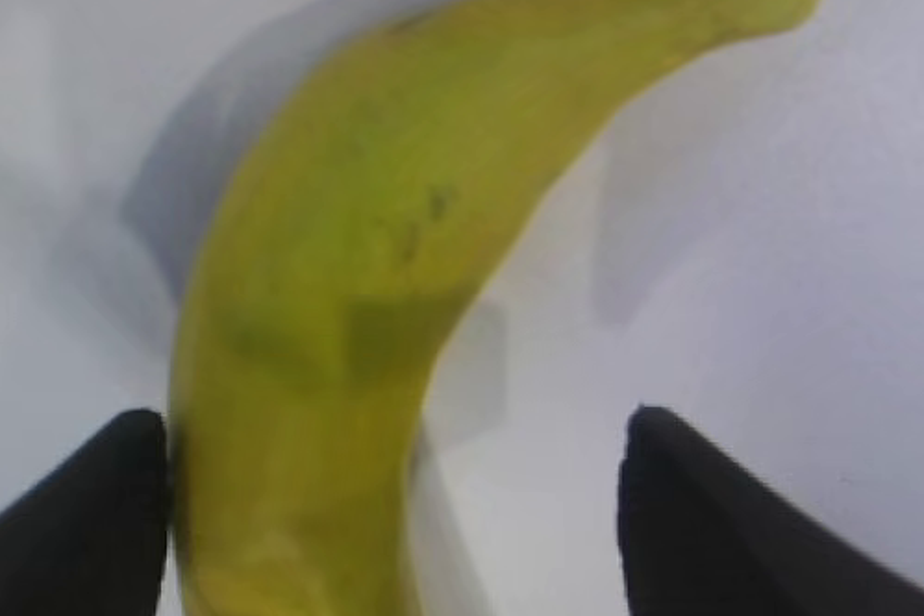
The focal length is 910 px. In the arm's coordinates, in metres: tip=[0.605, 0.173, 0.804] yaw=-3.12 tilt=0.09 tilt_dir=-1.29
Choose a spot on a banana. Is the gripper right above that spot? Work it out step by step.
Banana: at (378, 302)
Where the gripper would land: (395, 474)
Gap right in the picture ≈ -0.002 m
Gap up in the picture ≈ 0.026 m
Picture right, in the arm's axes = (cos(yaw), sin(yaw)) = (cos(-3.12), sin(-3.12)) = (-1.000, -0.022)
Picture up, in the arm's axes = (-sin(yaw), cos(yaw)) = (0.022, -1.000)
Move = gap right × picture right + gap up × picture up = -0.002 × (-1.000, -0.022) + 0.026 × (0.022, -1.000) = (0.003, -0.026) m
New position = tip + move = (0.605, 0.173) + (0.003, -0.026) = (0.608, 0.147) m
Length of the move = √(0.003² + (-0.026)²) = 0.026 m
Lined up (within 0.02 m)? 0.026 ≥ 0.02, so no
